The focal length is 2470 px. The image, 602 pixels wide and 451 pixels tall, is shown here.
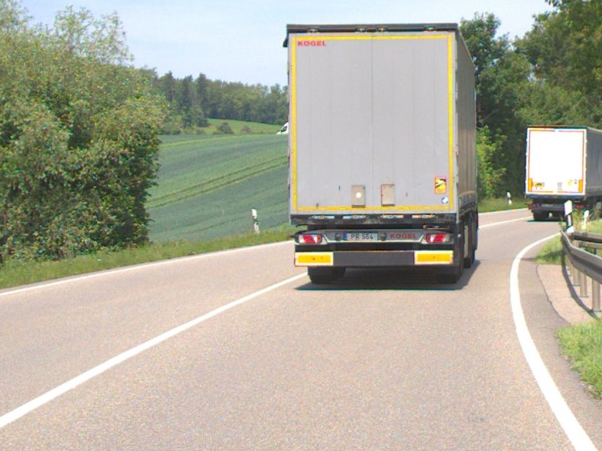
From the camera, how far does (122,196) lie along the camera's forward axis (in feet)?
251

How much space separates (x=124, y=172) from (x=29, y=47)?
5012 mm

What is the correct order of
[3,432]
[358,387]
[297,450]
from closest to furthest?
1. [297,450]
2. [3,432]
3. [358,387]

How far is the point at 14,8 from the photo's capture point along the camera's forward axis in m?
78.4

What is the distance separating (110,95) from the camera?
78.2 m

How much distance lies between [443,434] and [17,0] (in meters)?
64.0

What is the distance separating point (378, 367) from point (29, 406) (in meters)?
4.63

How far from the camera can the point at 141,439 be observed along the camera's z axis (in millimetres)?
15164

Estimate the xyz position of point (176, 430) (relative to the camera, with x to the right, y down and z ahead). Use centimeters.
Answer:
(-79, 129, 1569)

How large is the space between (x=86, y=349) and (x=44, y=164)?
5248cm

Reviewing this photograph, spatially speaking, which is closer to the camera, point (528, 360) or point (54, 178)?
point (528, 360)

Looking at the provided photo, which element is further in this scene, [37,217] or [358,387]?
[37,217]

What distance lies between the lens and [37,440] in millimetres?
15058

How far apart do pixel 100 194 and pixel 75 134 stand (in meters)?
2.73

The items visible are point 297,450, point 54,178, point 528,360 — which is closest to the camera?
point 297,450

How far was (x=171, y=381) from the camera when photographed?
19.7 metres

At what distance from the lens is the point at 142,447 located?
14643mm

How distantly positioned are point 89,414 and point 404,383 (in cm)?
362

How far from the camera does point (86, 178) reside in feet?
254

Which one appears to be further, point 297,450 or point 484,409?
point 484,409

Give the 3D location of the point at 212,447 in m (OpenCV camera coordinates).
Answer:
(-0.53, 1.31, 14.67)

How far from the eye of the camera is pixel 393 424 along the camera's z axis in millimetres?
16181

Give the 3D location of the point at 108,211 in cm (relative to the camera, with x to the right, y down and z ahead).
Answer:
(-591, -41, 7590)
